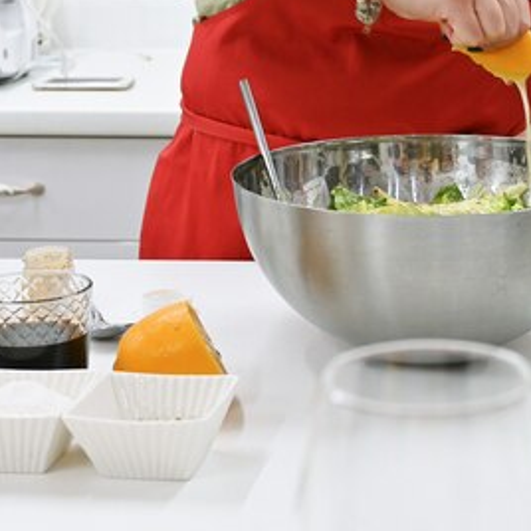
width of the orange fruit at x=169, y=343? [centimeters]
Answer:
Around 6.0 centimeters across.
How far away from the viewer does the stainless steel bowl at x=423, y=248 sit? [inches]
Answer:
I'd say 59.3 inches.
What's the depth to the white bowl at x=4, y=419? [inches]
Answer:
About 55.3 inches.
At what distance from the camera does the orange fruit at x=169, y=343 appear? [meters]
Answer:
It's about 1.513 meters away.
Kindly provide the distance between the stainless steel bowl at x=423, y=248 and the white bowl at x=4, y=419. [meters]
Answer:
approx 0.284 meters
